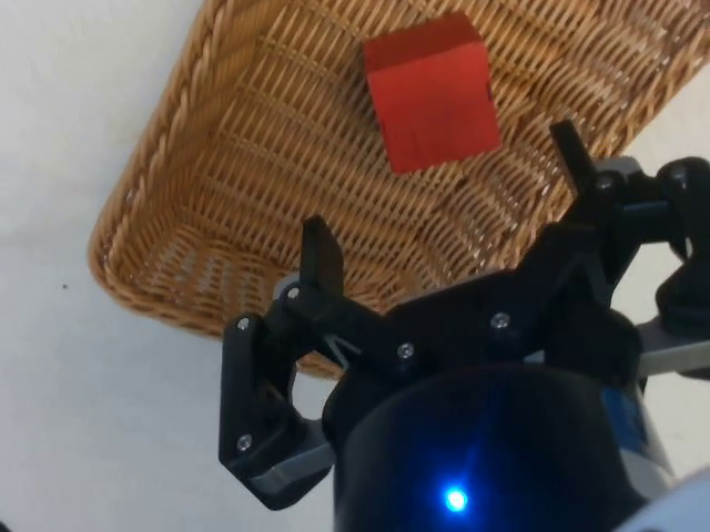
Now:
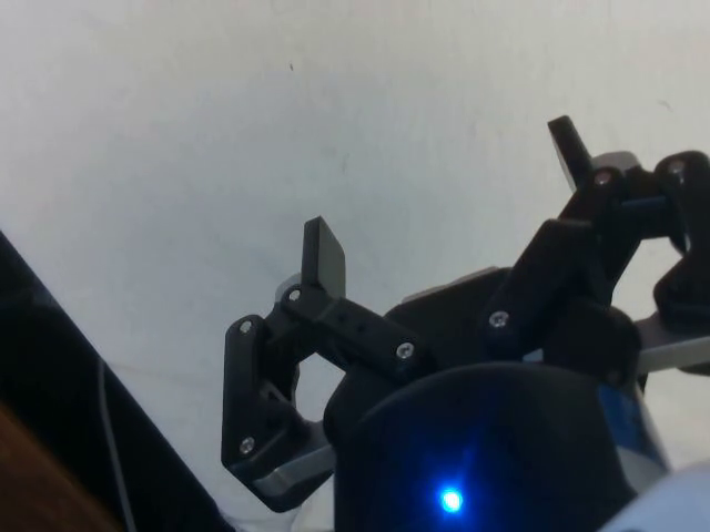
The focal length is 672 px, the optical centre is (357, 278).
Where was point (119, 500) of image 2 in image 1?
out of view
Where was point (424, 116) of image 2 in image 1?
hidden
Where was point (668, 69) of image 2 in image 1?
[677, 411]
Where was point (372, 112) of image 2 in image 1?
hidden
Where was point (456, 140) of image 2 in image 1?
hidden
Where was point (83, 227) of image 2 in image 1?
out of view
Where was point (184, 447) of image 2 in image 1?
out of view
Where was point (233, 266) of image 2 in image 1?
out of view
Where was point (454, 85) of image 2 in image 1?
hidden
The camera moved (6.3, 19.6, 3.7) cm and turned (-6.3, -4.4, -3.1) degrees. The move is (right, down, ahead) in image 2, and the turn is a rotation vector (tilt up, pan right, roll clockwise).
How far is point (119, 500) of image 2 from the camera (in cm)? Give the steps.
In image 1: out of view, so can't triangulate
Depth ≈ 96.4 cm
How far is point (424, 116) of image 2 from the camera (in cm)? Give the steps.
In image 1: hidden, so can't triangulate
Depth ≈ 48.6 cm
